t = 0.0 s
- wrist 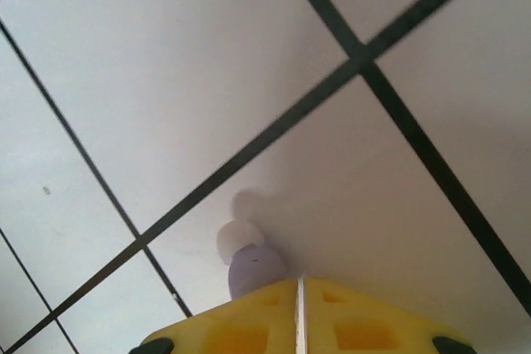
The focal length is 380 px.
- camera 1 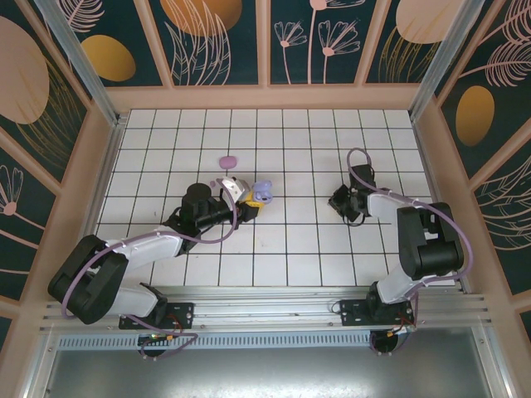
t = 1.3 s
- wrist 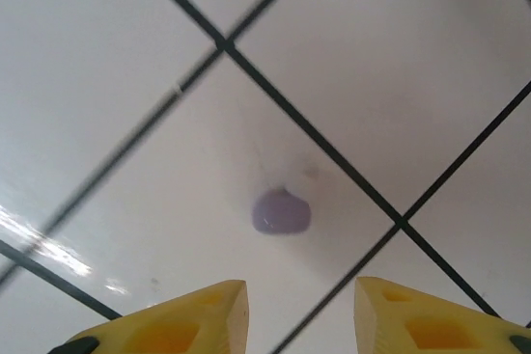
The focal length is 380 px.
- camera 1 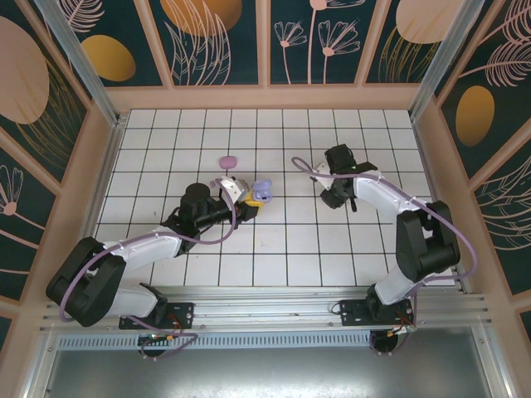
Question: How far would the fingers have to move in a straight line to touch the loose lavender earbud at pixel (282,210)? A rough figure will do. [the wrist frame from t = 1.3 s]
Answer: about 5 cm

